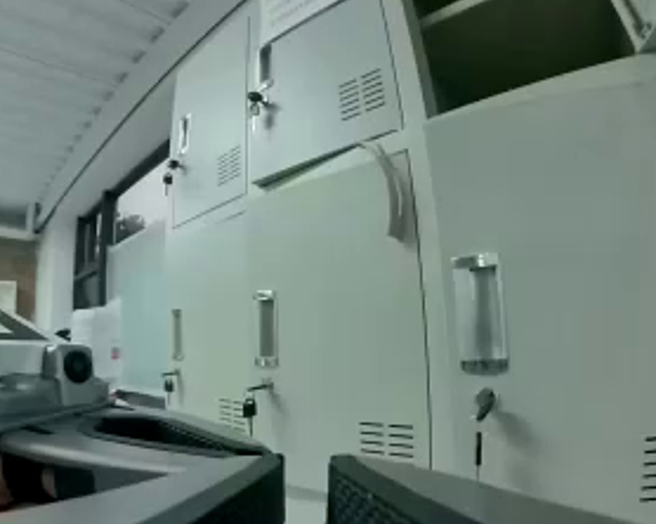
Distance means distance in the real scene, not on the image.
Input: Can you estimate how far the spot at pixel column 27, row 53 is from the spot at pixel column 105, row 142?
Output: ~32.3 inches
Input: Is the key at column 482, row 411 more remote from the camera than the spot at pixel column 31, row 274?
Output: no
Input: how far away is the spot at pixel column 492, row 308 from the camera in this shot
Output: ~12.1 inches
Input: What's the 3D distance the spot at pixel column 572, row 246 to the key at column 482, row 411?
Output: ~6.5 inches
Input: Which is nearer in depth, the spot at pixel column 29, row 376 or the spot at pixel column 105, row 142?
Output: the spot at pixel column 29, row 376
